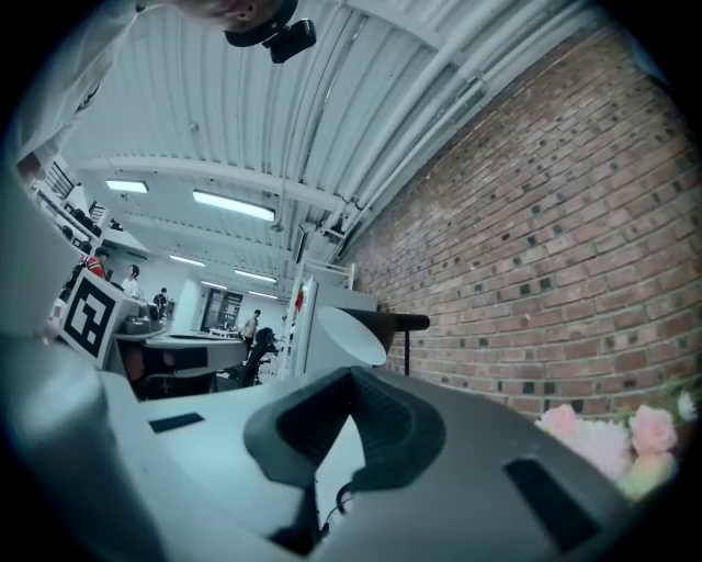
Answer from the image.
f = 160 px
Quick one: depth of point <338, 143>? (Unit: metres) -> 1.421 metres
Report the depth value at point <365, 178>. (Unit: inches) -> 69.4 inches
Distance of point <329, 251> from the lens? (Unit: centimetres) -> 285.5 centimetres
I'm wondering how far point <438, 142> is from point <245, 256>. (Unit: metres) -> 4.460 metres
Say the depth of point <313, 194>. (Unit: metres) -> 1.957 metres
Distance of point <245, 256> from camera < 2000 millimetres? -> no
